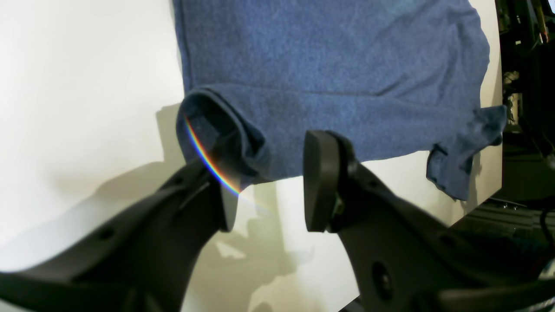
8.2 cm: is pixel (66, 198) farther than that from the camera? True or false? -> True
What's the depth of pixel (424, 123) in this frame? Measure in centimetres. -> The depth is 35.1 cm.
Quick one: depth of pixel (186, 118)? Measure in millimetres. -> About 157 mm.
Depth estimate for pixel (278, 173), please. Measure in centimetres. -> 20.7 cm or so.
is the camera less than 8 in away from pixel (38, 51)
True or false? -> True
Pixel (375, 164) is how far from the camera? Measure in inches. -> The camera is 11.7 in from pixel (375, 164).
